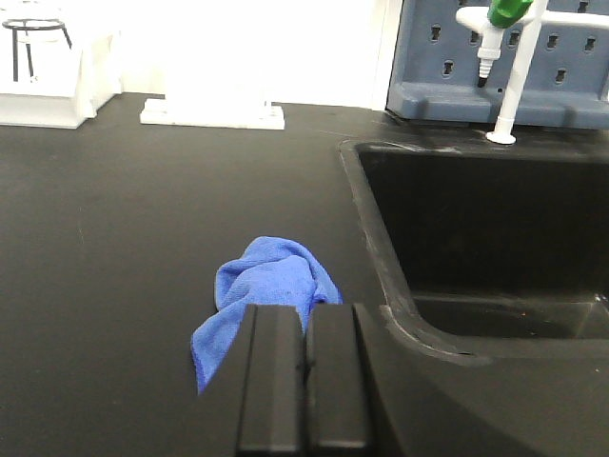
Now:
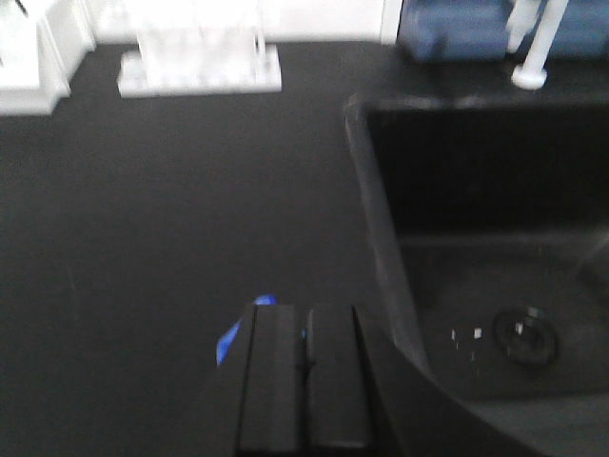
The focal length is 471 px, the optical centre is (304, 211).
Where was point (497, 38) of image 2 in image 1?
[471, 103]
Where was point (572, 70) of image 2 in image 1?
[538, 136]
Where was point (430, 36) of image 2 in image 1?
[414, 100]
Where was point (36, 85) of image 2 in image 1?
[70, 96]
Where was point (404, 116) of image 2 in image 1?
[392, 156]
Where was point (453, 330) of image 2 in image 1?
hidden
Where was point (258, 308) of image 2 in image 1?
on the gripper
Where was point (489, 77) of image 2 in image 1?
[466, 136]
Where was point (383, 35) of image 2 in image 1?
[374, 106]
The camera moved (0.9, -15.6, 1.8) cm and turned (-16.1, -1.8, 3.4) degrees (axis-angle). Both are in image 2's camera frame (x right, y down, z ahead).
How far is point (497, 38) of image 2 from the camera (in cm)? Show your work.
Same point in image 1: (471, 103)
Lens distortion: small
Corrected for the turn = (471, 103) rotated by (16.1, 1.8, -3.4) degrees = (497, -65)
Disparity in y = -65 - 38 = -103 px
Pixels from centre = -65 - 211 = -276 px
Depth = (focal length * move down - pixels from centre * move ahead) / disparity = (471 * (-15.6) - (-276) * 1.8) / (-103) = (-7347.6 - (-496.8)) / (-103) = -6850.8 / (-103) = 66.5 cm
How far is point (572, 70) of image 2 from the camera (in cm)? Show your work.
Same point in image 1: (538, 136)
Lens distortion: small
Corrected for the turn = (538, 136) rotated by (16.1, 1.8, -3.4) degrees = (571, -29)
Disparity in y = -29 - 70 = -99 px
Pixels from centre = -29 - 211 = -240 px
Depth = (focal length * move down - pixels from centre * move ahead) / disparity = (471 * (-15.6) - (-240) * 1.8) / (-99) = (-7347.6 - (-432)) / (-99) = -6915.6 / (-99) = 69.9 cm
